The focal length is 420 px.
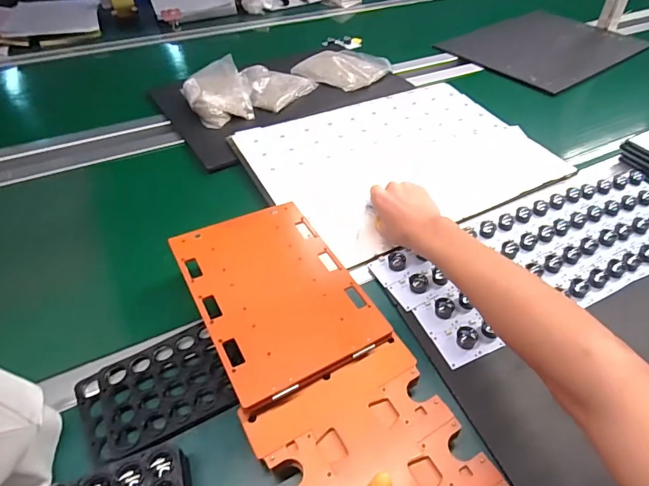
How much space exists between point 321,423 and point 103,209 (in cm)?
52.9

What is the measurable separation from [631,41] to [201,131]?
1122 millimetres

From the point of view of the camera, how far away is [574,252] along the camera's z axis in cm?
51.3

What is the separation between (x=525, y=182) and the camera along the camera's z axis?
63.9 cm

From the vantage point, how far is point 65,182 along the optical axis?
27.95 inches

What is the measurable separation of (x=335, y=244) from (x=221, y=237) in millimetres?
150

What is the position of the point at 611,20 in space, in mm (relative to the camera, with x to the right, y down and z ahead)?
(788, -610, 1078)

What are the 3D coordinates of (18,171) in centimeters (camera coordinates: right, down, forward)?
(-49.9, -11.8, 73.8)

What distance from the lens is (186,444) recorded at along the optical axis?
1.302 ft

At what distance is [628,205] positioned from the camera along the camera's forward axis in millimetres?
582

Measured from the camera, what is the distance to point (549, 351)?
0.967 ft

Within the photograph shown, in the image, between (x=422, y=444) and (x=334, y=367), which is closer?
(x=422, y=444)

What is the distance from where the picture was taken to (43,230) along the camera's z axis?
70.1 cm

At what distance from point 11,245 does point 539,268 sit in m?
0.769

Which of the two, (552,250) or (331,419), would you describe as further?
(552,250)

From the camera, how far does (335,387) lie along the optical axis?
39.5cm

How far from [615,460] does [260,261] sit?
0.367m

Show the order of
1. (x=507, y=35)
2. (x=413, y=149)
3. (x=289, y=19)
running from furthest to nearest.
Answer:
1. (x=289, y=19)
2. (x=507, y=35)
3. (x=413, y=149)

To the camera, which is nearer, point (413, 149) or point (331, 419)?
point (331, 419)

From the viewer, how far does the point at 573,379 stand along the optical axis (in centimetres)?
27.7

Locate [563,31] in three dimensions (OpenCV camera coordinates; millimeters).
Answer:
(619, -548, 1031)

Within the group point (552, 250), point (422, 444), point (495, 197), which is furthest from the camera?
point (495, 197)

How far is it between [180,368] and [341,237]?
25.6 centimetres
